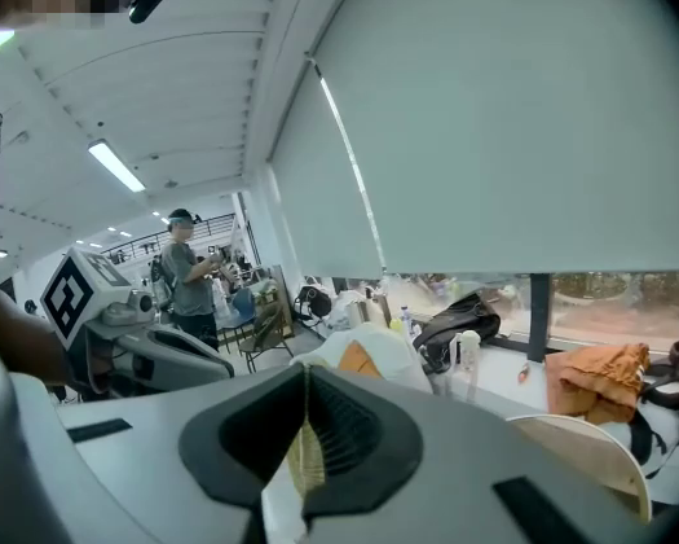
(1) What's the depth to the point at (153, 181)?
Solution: 2141 millimeters
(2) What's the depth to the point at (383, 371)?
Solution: 912 millimeters
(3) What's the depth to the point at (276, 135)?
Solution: 2104 millimeters
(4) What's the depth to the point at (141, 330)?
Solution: 128 millimeters
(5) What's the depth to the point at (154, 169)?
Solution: 1896 millimeters
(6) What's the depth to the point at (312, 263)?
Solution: 2366 millimeters
